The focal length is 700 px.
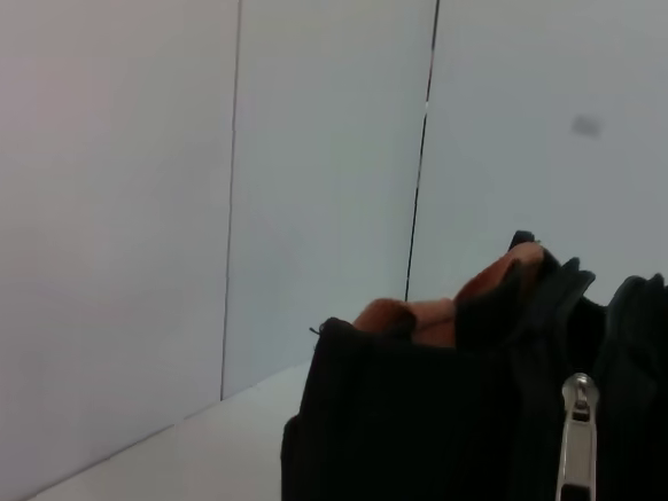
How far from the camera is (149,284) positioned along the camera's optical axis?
510 millimetres

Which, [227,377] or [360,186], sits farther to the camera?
[360,186]

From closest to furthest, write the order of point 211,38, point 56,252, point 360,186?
point 56,252 < point 211,38 < point 360,186

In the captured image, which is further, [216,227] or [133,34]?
[216,227]

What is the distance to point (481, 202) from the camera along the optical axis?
0.90m

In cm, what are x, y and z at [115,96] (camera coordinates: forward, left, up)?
(45.3, 14.1, 9.9)

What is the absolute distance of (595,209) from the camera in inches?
33.14

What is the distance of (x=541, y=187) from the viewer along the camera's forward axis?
0.86m

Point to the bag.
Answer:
(422, 444)

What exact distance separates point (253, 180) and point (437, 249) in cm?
40.2

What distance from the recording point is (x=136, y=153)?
0.48 m

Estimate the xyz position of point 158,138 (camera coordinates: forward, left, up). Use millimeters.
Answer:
(493, 123, 79)

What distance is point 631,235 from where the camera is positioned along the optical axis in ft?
2.72

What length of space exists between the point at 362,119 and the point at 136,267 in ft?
1.15

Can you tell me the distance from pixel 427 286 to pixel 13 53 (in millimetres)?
662

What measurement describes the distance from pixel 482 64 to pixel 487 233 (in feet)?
0.69

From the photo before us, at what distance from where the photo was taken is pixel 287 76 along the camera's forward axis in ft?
2.04

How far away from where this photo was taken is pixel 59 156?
422mm
